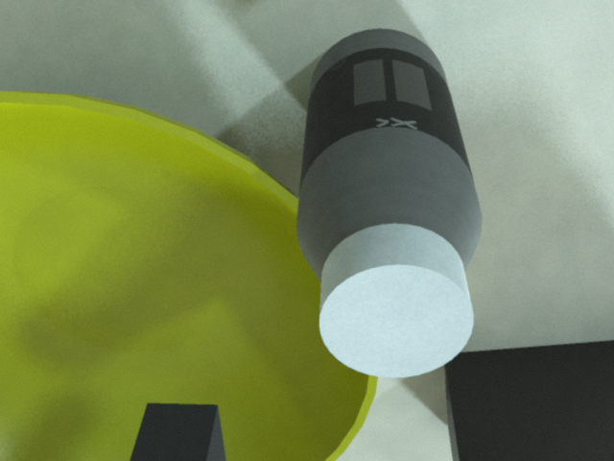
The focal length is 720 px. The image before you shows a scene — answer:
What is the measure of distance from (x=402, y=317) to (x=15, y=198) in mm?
161

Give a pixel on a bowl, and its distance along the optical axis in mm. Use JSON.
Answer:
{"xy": [110, 288], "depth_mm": 270}

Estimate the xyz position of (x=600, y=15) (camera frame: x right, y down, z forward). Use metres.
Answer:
(0.084, -0.062, 0.206)

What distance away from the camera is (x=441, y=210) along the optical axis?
0.487ft

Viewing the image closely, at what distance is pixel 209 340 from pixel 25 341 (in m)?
0.072

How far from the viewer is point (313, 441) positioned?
264 millimetres

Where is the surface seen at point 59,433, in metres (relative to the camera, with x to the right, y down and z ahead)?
(-0.100, 0.082, 0.293)

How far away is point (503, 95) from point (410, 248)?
10.5 centimetres

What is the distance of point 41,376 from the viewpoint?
11.43 inches

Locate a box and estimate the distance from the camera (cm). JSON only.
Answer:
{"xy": [572, 398], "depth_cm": 25.9}

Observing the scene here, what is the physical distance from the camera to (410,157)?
6.00 inches

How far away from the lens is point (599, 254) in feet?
0.839

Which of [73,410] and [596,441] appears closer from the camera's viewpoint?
[596,441]

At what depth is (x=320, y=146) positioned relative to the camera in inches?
6.66

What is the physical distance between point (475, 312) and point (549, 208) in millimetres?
52

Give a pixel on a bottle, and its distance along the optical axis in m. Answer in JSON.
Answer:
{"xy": [388, 206], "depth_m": 0.146}

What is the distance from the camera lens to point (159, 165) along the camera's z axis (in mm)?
234

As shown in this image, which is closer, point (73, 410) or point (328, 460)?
point (328, 460)

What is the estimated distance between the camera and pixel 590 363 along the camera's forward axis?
0.271 meters
